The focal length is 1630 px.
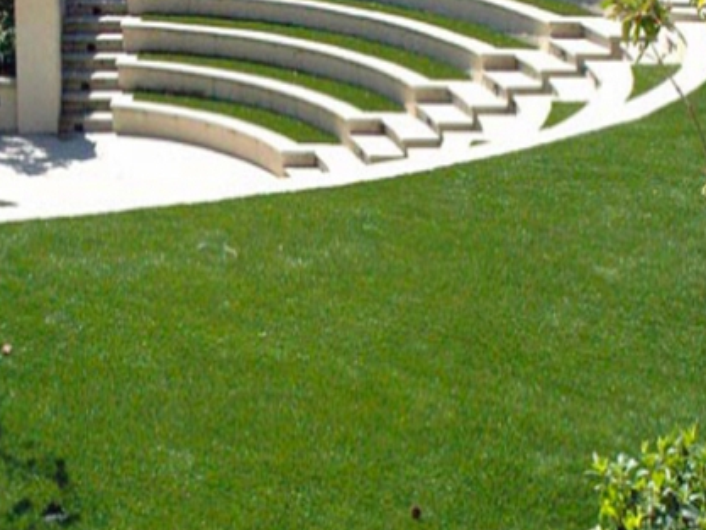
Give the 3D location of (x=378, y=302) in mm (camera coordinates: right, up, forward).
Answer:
(126, -186, 8108)

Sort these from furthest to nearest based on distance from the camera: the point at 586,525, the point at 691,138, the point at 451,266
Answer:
the point at 691,138 → the point at 451,266 → the point at 586,525

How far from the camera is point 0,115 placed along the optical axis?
720 inches

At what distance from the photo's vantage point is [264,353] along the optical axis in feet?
24.5

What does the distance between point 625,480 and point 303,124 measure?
11.5 m

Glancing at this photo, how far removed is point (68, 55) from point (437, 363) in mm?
12336

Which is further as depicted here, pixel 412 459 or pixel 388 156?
pixel 388 156

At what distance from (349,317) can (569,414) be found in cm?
138

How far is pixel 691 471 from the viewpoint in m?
5.21

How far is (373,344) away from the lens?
7.60 meters

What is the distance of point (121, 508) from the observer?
614cm

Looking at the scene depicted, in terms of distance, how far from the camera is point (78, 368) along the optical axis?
727cm

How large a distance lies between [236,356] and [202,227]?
1967 millimetres

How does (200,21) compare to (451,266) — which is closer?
(451,266)

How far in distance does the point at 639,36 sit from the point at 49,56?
45.7 ft

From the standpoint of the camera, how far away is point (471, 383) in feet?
23.7

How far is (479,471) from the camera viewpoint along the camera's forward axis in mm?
6486

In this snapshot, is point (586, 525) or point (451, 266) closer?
point (586, 525)

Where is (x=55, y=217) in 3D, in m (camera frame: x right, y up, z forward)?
(-1.75, 0.28, 9.49)

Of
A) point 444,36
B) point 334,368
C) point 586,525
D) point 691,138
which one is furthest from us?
point 444,36

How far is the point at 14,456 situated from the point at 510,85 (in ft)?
29.6

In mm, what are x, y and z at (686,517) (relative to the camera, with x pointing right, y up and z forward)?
(1026, -777, 5009)

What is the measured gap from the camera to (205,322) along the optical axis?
25.6 feet
